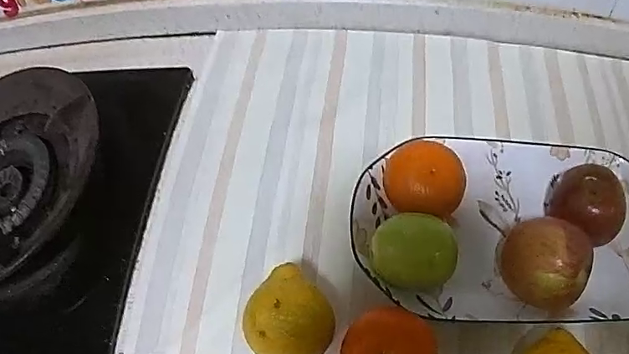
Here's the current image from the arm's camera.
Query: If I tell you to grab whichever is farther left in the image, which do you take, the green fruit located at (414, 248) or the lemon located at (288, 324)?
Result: The lemon
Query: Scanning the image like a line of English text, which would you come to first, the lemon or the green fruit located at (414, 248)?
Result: The lemon
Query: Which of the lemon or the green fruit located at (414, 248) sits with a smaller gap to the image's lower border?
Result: The lemon
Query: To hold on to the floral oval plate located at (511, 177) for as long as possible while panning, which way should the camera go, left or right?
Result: Right
